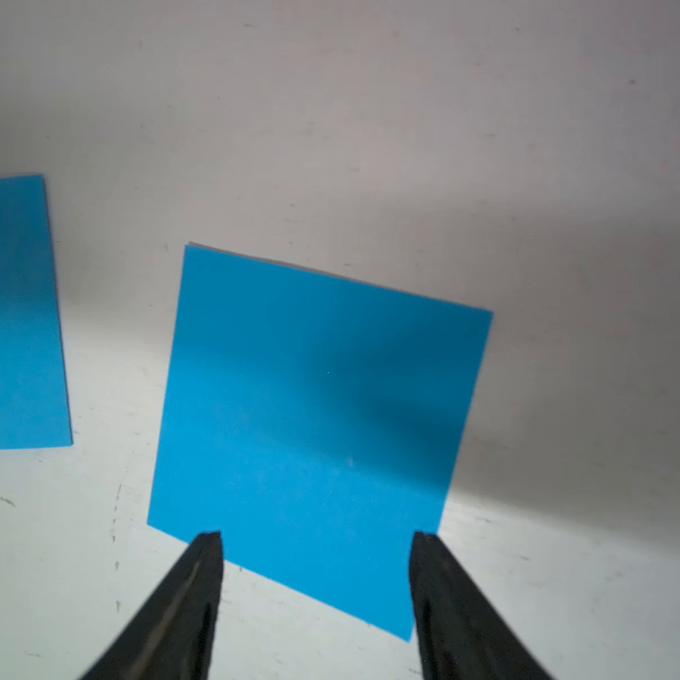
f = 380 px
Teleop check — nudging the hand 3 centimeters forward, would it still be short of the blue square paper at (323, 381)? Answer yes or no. Yes.
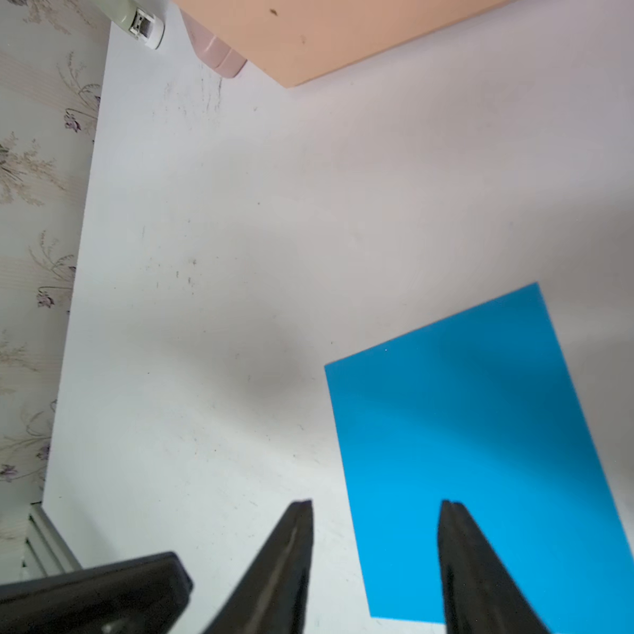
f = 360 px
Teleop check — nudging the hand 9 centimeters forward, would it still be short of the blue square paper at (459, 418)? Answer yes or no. No.
